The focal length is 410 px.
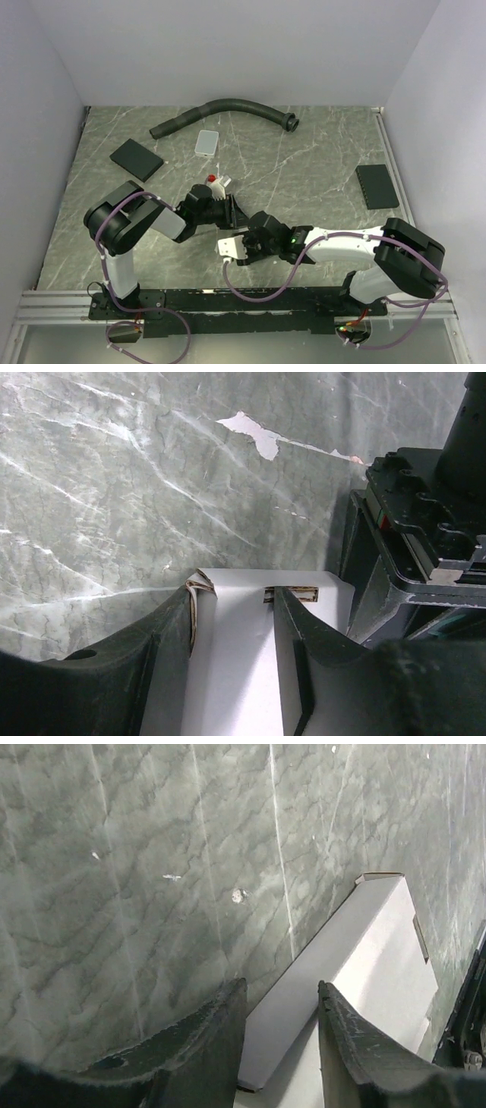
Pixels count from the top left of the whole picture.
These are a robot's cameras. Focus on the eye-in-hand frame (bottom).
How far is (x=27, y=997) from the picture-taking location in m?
0.105

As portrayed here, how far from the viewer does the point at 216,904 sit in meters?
0.147

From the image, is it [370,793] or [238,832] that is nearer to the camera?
[238,832]

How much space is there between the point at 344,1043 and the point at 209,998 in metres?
0.068

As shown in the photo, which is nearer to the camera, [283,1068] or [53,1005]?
[53,1005]

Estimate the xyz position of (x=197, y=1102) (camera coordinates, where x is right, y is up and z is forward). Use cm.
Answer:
(-0.9, -3.5, 8.2)

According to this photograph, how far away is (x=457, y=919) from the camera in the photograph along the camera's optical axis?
351 millimetres

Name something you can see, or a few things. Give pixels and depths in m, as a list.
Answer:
- paper box [369,956]: 0.174 m

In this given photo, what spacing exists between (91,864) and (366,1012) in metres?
0.125

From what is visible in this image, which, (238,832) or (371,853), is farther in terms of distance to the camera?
(371,853)

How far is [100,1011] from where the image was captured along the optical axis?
0.385 feet

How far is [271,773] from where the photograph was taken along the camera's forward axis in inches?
6.54

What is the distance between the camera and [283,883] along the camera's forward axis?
0.173 meters

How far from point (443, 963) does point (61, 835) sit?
306 millimetres

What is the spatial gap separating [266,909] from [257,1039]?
0.168 feet

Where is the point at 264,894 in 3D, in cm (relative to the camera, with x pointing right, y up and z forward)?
(0.9, 1.2, 16.4)

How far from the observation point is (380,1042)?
85 millimetres

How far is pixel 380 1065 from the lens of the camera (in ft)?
0.233
